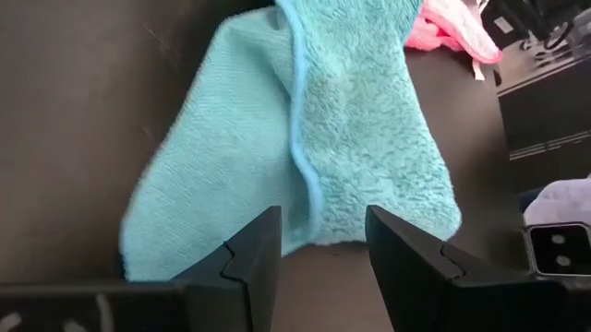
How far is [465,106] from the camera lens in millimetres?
272

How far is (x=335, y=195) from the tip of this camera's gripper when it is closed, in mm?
28

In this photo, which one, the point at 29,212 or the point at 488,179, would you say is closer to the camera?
the point at 29,212

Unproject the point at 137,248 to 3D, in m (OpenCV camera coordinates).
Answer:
(-0.053, 0.026, 0.098)

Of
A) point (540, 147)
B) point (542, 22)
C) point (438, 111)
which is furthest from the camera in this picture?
point (540, 147)

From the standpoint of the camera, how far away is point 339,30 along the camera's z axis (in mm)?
157

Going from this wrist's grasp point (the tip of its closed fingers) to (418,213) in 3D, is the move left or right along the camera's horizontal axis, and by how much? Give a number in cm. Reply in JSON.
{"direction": "right", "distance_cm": 5.0}

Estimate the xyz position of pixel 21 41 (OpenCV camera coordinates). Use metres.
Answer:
(-0.090, -0.041, 0.096)

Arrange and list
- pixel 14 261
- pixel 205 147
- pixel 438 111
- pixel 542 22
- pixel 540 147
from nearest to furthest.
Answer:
pixel 14 261 < pixel 205 147 < pixel 438 111 < pixel 542 22 < pixel 540 147

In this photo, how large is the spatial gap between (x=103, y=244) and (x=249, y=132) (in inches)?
2.69

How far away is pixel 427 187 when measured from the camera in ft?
0.503

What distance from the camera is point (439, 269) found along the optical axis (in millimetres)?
62

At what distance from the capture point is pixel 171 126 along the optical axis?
0.383ft

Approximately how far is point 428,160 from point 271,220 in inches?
4.05

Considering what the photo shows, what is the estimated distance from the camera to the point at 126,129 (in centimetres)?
10.7

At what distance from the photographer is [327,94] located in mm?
146

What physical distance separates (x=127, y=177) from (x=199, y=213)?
2.8 centimetres

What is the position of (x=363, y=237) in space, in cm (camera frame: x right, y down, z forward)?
(3.0, 3.1, 13.6)

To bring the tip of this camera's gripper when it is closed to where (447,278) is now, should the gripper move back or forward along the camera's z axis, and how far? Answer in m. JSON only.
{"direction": "back", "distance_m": 0.051}

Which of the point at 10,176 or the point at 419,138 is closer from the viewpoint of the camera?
the point at 10,176

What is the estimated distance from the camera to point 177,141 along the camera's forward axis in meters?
0.113

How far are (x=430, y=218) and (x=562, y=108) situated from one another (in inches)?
85.27

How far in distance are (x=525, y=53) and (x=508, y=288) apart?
132.79 inches

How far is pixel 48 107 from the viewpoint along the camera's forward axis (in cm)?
9.5

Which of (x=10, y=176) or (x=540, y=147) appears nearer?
(x=10, y=176)

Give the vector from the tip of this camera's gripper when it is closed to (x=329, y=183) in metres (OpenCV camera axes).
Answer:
(0.004, -0.012, 0.028)
